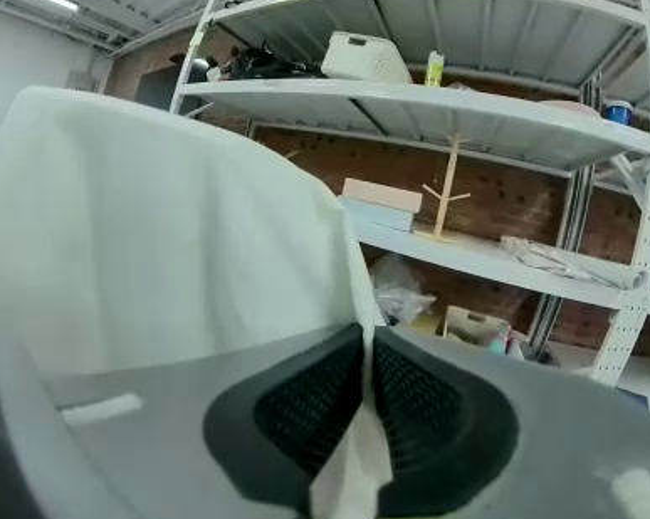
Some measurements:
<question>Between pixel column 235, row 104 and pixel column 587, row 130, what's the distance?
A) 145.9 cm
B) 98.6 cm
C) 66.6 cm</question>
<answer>A</answer>
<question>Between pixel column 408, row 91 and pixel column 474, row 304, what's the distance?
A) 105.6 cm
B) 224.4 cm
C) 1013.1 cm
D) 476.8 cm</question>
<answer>A</answer>
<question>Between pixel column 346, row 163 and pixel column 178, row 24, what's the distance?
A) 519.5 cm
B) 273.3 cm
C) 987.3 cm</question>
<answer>B</answer>
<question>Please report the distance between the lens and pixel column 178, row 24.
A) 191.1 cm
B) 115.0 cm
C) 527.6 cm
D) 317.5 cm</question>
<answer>A</answer>
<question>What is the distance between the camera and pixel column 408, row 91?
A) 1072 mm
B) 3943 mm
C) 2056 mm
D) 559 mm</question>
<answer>D</answer>
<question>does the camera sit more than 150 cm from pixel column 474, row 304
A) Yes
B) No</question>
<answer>B</answer>
